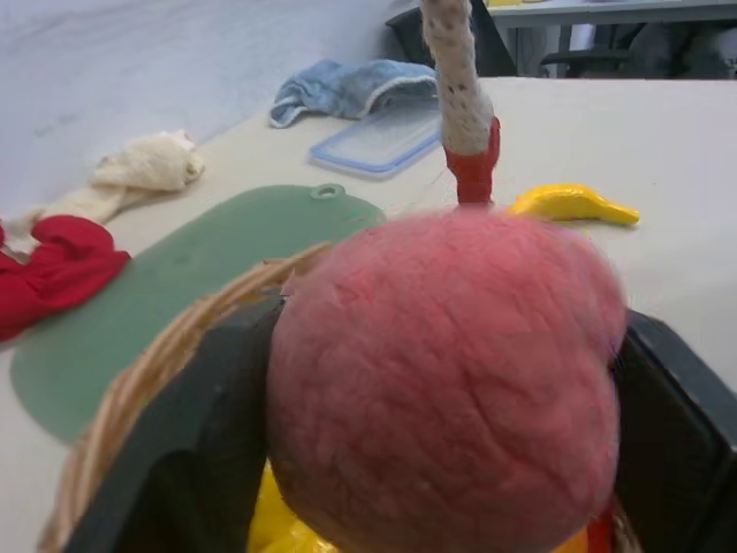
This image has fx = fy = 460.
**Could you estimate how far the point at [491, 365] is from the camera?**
Approx. 0.060 meters.

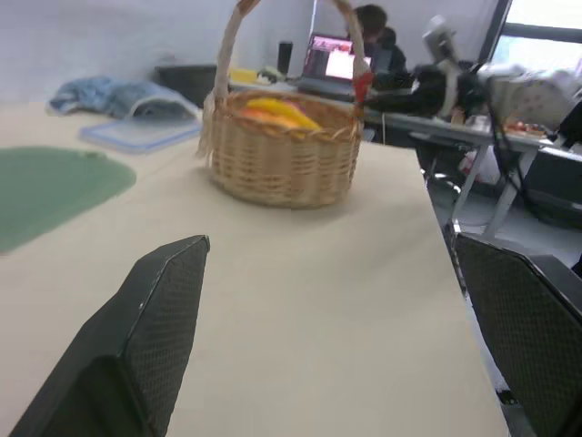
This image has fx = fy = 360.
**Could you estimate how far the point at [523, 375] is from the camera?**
Approx. 0.072 meters.

